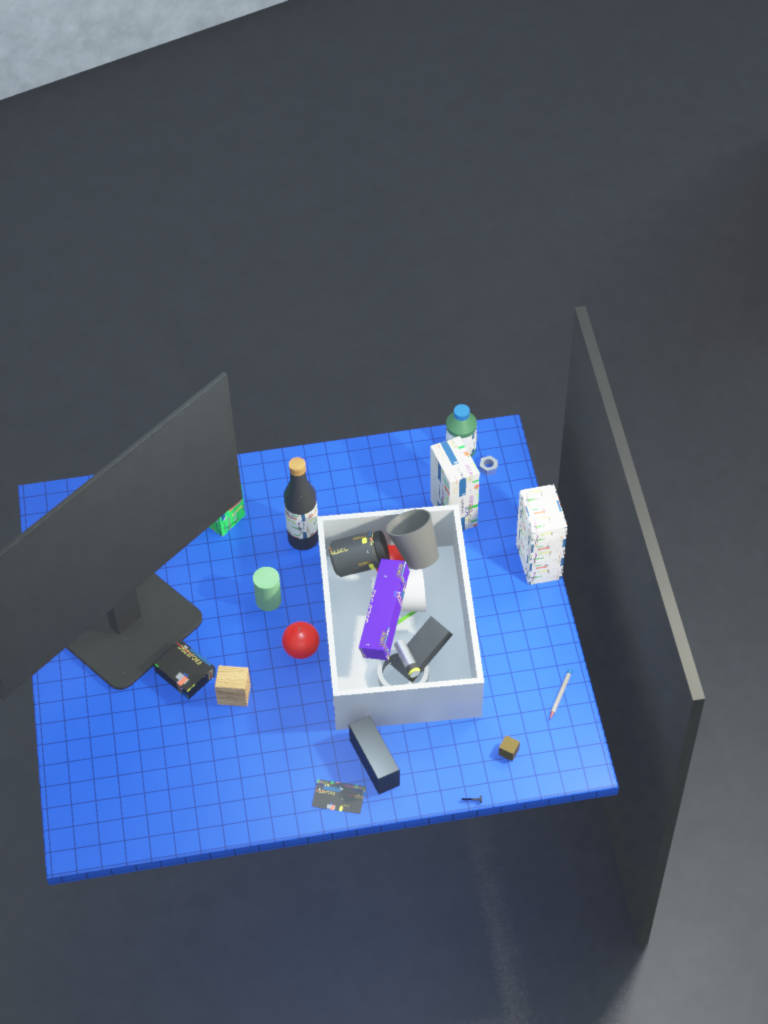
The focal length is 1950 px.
Is the spot at pixel (458, 582) located more distant from the camera compared to the spot at pixel (477, 169)? nope
I want to know how far the battery near (407, 658) is from the camera. 3.45 m
Along the viewing direction, how far away is the monitor near (119, 550)? 3.37 m
quick q: the spot at pixel (732, 218) farther from cam than the jar near (358, 553)? yep
